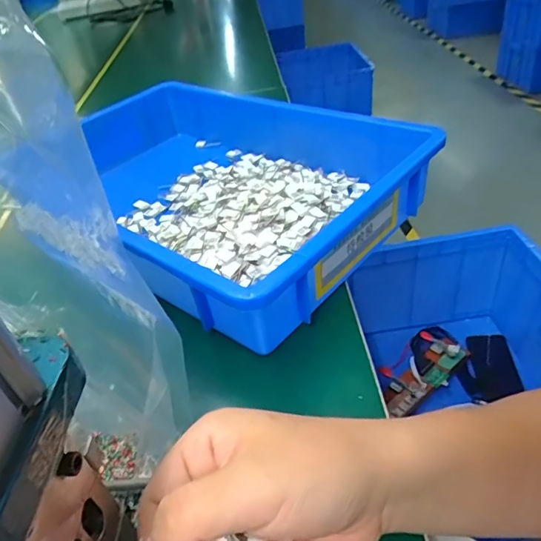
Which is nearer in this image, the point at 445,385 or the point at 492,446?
the point at 492,446

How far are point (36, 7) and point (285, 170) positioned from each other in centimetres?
215.3

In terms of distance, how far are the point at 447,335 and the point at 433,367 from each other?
4.27 inches

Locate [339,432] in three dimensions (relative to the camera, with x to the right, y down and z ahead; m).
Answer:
(0.031, 0.073, 0.215)

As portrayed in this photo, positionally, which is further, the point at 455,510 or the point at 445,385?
the point at 445,385

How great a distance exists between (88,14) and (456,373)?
1495mm

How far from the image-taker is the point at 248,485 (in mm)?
185

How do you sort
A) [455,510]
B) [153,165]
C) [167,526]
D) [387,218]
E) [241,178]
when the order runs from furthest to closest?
[153,165] → [241,178] → [387,218] → [455,510] → [167,526]

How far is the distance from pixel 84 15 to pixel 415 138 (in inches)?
58.82

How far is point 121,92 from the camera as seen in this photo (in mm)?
1640

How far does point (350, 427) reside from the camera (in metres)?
0.224

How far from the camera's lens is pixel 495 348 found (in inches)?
39.03

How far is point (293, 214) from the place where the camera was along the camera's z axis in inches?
18.60

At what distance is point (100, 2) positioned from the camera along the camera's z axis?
1.484 m

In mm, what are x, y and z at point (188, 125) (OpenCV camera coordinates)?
(-115, -203, 672)

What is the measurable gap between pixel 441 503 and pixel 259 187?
35.9 cm

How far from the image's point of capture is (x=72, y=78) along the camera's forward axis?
1.737 m

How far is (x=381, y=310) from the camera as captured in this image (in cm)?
102.3

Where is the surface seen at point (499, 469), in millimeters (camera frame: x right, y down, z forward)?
(120, 104, 250)

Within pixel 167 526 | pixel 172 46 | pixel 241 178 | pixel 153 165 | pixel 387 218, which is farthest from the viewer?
pixel 172 46

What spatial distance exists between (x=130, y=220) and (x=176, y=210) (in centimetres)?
5.2

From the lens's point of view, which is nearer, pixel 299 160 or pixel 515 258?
pixel 299 160

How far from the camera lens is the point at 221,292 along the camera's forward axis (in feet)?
1.040
